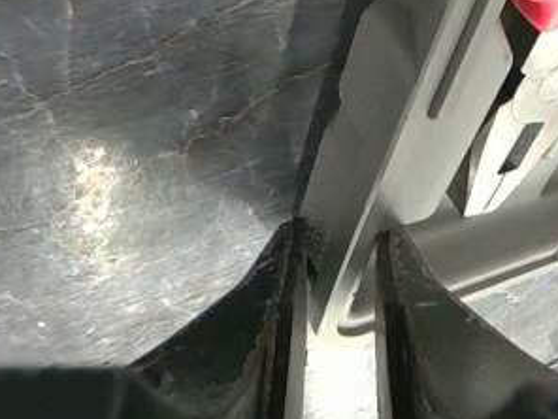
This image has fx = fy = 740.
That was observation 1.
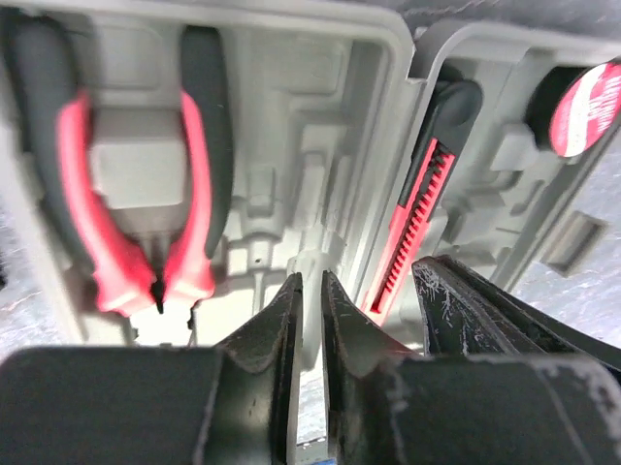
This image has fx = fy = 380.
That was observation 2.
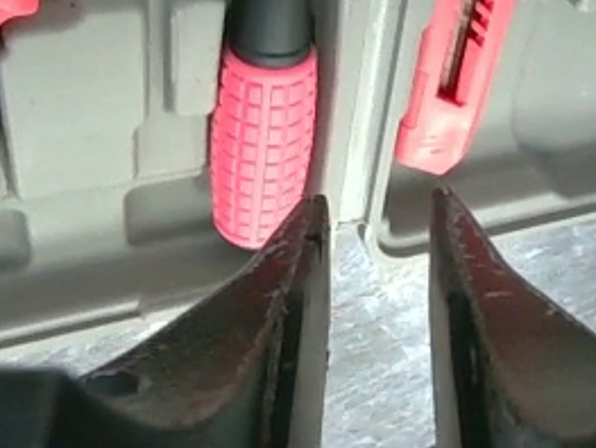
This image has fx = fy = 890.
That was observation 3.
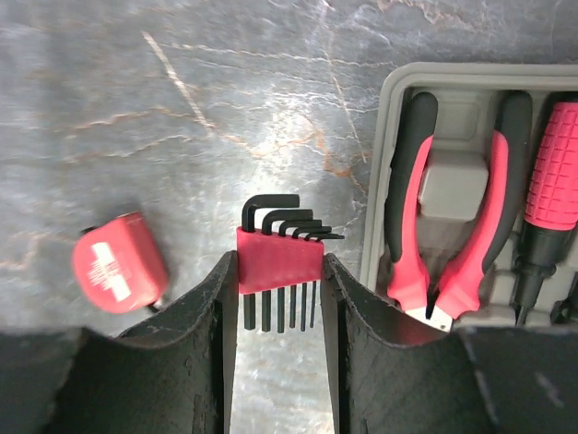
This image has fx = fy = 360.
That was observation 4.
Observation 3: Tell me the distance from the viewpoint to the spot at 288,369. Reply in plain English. 104 millimetres from the camera.
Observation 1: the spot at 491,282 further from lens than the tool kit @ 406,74 Yes
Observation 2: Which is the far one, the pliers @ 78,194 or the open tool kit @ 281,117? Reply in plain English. I'd go with the open tool kit.
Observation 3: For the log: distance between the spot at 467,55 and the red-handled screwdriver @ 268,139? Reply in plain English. Around 54 millimetres, point to point.
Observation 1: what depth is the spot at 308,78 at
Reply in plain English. Depth: 128 millimetres.
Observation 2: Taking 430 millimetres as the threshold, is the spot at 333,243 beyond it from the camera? No
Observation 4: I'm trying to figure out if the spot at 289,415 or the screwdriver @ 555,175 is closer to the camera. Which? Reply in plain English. The screwdriver @ 555,175.
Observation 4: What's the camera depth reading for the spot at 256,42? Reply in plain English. It's 189 millimetres away.
